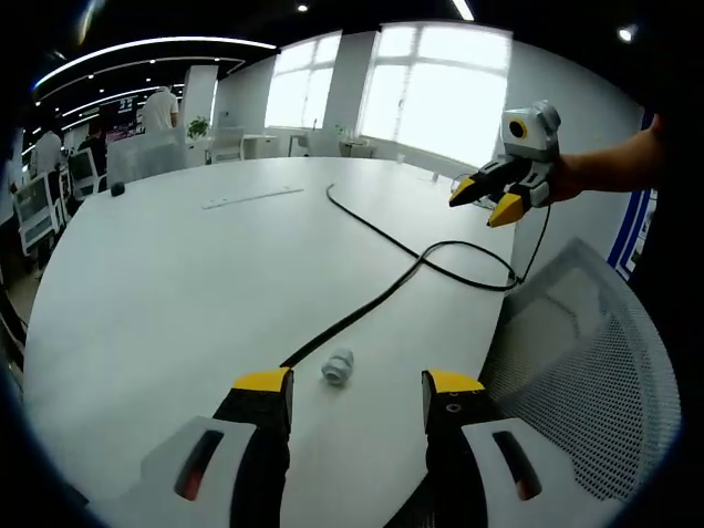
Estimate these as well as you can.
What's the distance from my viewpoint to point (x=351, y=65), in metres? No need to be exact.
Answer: 2.50 m
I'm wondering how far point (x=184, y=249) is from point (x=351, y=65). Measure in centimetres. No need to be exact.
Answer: 361 cm
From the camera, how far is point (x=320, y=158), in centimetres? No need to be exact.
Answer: 131 cm
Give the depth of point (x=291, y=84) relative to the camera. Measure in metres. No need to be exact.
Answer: 3.41 m
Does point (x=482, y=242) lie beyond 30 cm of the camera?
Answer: yes
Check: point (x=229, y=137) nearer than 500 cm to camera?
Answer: yes
